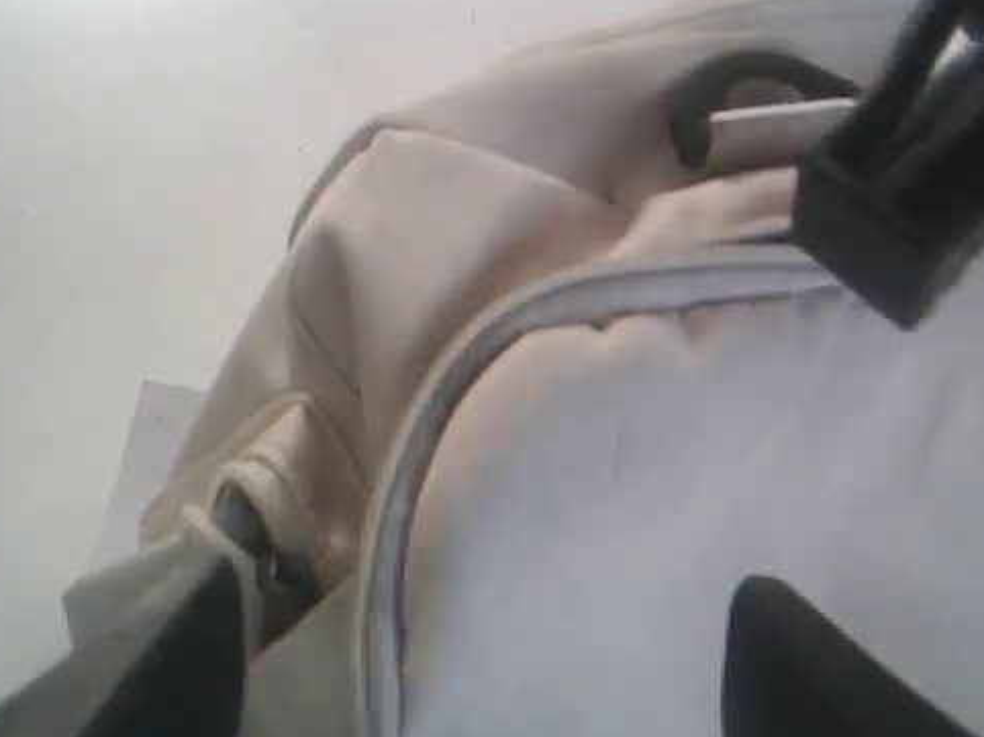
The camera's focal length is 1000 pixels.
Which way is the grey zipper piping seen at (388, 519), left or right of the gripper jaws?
left
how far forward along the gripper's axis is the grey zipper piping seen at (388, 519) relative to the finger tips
roughly 39 millimetres
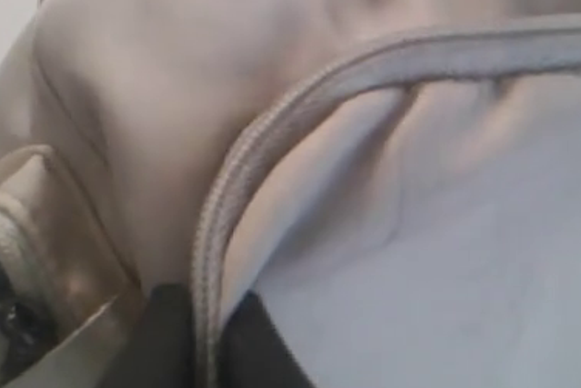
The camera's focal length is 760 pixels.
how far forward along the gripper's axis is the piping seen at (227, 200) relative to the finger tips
roughly 6 millimetres
